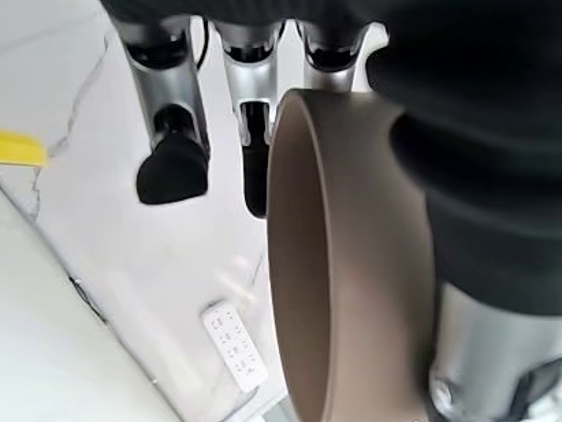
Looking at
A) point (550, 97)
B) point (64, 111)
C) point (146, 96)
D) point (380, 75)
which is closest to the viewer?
point (550, 97)

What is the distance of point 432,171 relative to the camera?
6.6 cm

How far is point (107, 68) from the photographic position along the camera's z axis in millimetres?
784

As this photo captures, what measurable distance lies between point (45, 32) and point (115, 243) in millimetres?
365

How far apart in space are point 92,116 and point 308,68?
0.736 meters

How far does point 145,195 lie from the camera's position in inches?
4.96

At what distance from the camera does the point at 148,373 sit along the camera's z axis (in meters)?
0.852

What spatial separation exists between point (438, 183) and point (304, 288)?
0.409 feet

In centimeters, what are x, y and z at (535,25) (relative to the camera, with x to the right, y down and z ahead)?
(2.9, -2.1, 4.8)

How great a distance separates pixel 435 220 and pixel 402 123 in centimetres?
1.8

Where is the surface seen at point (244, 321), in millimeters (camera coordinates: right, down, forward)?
(-82, 247, 935)

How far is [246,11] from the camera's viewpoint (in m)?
0.084

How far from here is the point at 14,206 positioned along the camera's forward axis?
2.418 ft

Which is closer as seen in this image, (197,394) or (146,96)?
(146,96)

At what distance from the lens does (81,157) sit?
0.776m

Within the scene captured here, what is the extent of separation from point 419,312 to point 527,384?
2.7 centimetres

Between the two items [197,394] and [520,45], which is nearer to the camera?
[520,45]

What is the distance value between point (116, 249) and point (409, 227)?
791 mm

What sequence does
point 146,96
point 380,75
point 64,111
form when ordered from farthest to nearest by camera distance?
point 64,111, point 146,96, point 380,75

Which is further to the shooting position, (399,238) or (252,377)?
(252,377)

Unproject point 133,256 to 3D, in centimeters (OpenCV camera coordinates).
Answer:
(-27.7, 8.7, 82.4)

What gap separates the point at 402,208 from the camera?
0.317 ft

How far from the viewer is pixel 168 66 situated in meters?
0.120
